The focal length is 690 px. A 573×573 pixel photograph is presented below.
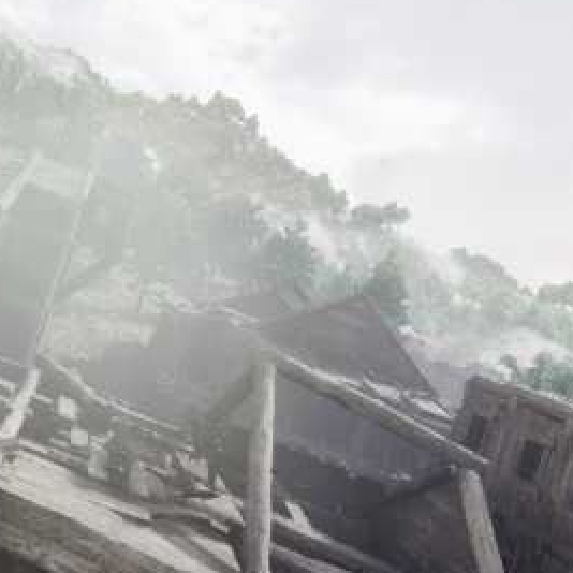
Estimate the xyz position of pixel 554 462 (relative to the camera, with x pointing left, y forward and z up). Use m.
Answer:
(-5.88, 18.81, -3.76)

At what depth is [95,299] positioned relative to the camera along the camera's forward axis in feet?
158

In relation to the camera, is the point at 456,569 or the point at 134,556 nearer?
the point at 134,556

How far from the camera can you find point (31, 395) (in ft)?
55.0

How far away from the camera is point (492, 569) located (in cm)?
1506

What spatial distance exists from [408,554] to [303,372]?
4673 millimetres

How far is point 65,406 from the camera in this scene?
641 inches

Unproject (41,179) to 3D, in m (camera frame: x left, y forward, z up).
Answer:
(9.73, 25.93, 4.18)

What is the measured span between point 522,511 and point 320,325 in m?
13.2

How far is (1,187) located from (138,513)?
15726mm

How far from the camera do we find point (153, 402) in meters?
33.1

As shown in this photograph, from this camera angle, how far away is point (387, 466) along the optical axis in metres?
29.7

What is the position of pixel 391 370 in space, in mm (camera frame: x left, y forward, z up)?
(-4108, 32348, -3222)

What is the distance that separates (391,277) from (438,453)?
33.7m

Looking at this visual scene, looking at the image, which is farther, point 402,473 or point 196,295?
point 196,295

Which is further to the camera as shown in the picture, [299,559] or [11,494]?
[299,559]

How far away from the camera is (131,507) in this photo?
1260 centimetres

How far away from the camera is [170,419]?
2684 cm

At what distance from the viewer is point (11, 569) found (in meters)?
10.7

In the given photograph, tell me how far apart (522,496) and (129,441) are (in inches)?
399

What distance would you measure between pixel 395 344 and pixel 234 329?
6.87 m

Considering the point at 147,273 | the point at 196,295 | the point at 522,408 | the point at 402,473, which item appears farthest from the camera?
the point at 196,295

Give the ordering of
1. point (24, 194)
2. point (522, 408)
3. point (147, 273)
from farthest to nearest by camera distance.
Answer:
point (147, 273)
point (24, 194)
point (522, 408)
